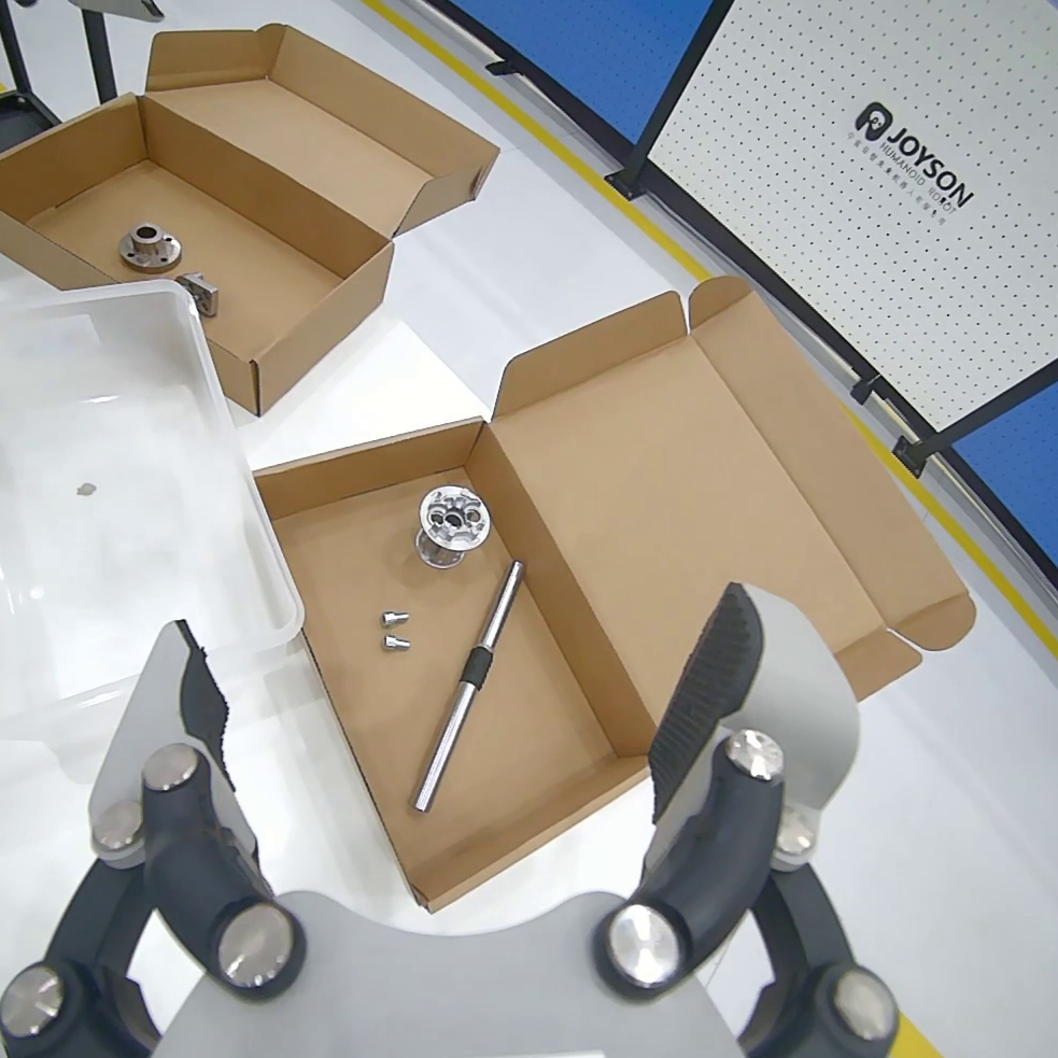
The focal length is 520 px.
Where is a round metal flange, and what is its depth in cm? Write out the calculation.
Location: (144, 247)
Opposite edges: (127, 234), (174, 265)
Size in the image = sqrt((174 - 127)**2 + (265 - 234)**2) = 56 px
Real size ~ 5.0 cm
Depth = focal length * real size / size in the image = 520 * 5.0 / 56 = 46.4 cm
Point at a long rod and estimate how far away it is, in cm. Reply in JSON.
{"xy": [466, 690], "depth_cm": 40.6}
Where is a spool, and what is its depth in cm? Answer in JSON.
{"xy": [443, 527], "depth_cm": 41.2}
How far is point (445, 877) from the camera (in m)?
0.34
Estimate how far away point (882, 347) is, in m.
1.57
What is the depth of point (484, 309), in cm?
141.4
